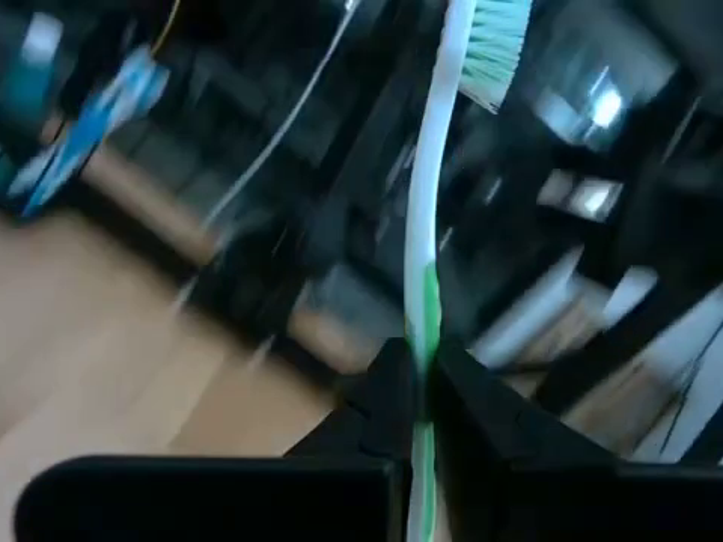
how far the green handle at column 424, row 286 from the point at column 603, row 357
53.3 centimetres.
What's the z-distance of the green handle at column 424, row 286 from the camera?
9.8 centimetres.
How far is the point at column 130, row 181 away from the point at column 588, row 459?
65.3 centimetres.
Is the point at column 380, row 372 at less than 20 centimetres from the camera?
Yep.
